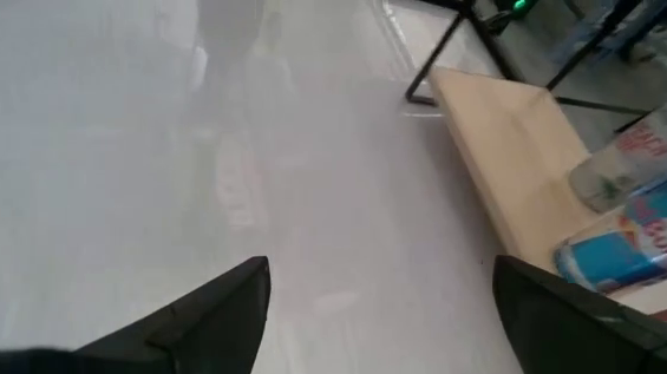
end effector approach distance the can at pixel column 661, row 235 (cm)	14.1
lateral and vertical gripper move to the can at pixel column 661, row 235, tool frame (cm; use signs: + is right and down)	[20.3, 5.1]
